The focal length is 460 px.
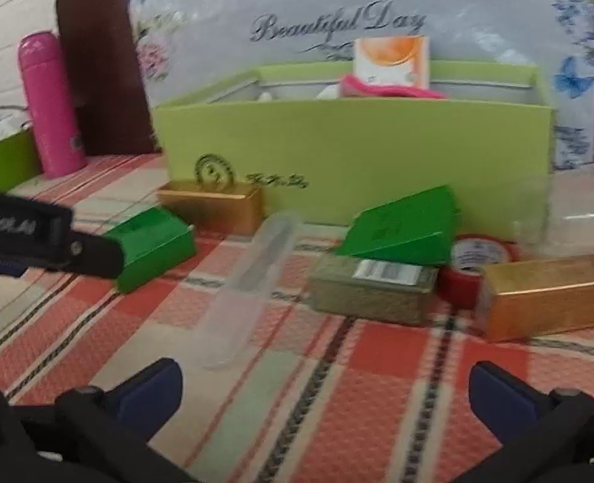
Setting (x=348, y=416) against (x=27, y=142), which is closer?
(x=348, y=416)

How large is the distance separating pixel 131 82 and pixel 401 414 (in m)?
0.504

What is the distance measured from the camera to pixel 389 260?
234 mm

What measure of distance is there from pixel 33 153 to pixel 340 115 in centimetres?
49.0

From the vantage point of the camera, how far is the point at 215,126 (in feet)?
1.024

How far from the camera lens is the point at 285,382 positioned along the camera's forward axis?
0.649ft

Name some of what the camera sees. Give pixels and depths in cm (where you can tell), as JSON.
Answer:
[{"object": "pink flask", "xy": [49, 103], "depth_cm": 51.6}, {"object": "gold box", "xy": [214, 203], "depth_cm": 31.9}, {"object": "clear tube", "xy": [247, 283]}, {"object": "red tape roll", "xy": [470, 265], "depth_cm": 22.7}, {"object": "light green open box", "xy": [353, 154], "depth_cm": 28.0}, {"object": "olive tin", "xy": [372, 286], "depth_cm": 21.8}]

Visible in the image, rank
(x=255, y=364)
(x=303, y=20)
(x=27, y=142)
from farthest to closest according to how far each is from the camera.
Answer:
(x=27, y=142) > (x=303, y=20) > (x=255, y=364)

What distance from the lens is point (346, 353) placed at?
21.0 centimetres

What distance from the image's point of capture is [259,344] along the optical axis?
0.731ft

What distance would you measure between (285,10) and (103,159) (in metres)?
0.326

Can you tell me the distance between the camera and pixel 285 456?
0.164 meters

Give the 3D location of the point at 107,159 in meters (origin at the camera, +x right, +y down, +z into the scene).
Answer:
(-0.244, -0.105, 0.553)

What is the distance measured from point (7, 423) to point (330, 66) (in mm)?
405

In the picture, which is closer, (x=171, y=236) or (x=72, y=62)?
(x=171, y=236)

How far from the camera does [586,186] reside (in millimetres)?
218

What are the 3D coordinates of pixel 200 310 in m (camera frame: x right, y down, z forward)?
(-0.054, 0.038, 0.254)

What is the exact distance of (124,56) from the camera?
0.507 m
